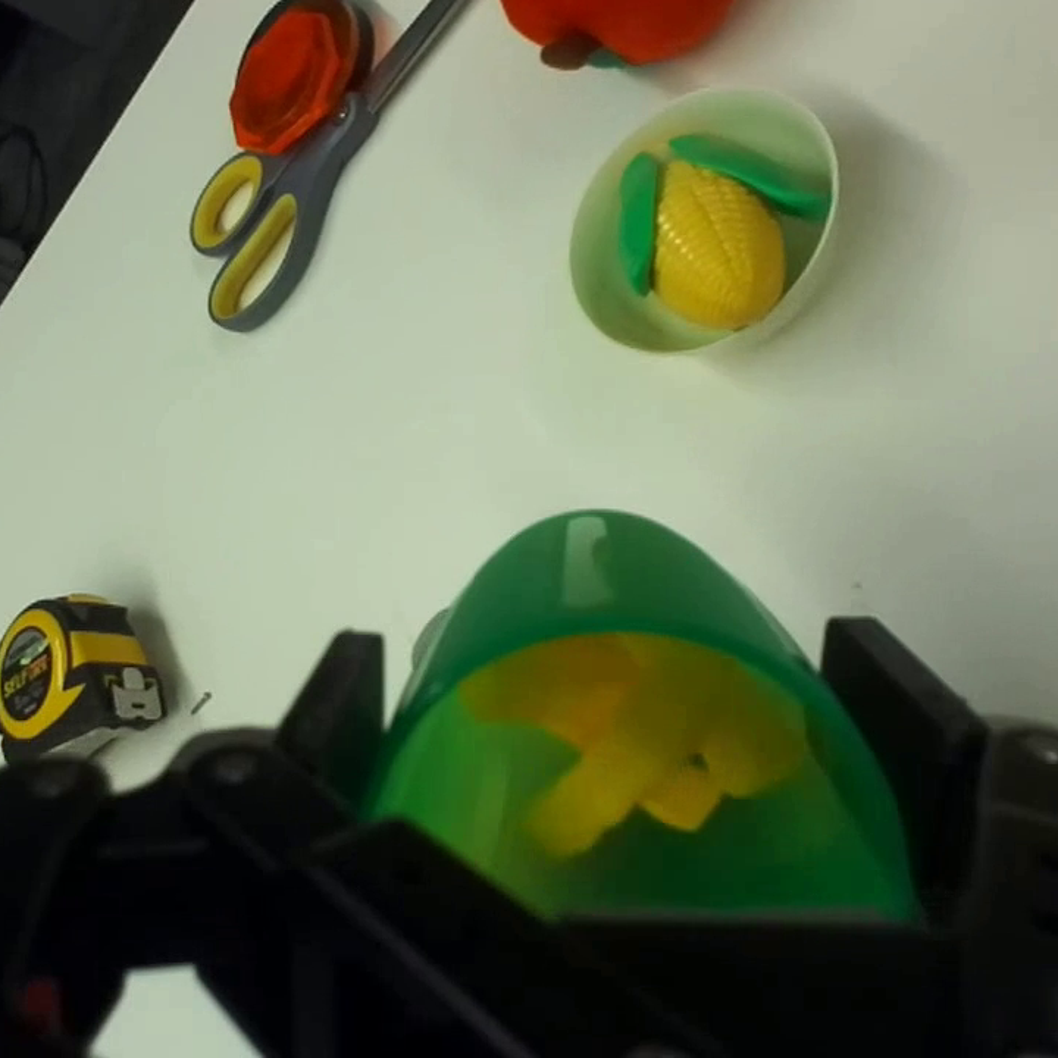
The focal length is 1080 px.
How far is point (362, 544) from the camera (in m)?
0.421
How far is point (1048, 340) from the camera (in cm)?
27.5
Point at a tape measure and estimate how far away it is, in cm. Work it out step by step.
Position in the image: (74, 673)
Endpoints: (58, 596), (89, 740)
Apparent size = sqrt((89 - 58)^2 + (740 - 596)^2) = 147 px
Real size ≈ 6.5 cm
Distance from the camera = focal length * real size / apparent size = 1080 * 6.5 / 147 = 47.8 cm
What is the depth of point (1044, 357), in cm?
27.5
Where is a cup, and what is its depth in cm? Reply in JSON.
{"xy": [594, 573], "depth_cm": 15.5}
